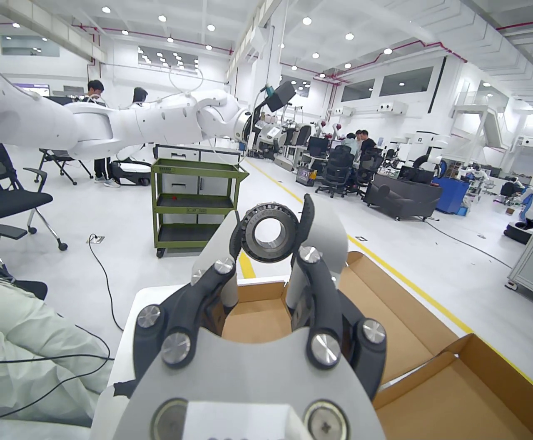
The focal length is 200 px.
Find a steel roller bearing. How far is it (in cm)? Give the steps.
Position in the image: (275, 251)
Edges: (264, 262), (273, 202)
Size in pixels = sqrt((273 - 264)^2 + (262 - 202)^2) = 61 px
Actual size ≈ 3.6 cm
Depth = focal length * actual size / size in pixels = 200 * 3.6 / 61 = 11.8 cm
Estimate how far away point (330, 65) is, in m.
6.158
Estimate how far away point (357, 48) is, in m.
5.119
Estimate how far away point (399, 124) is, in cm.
569.8
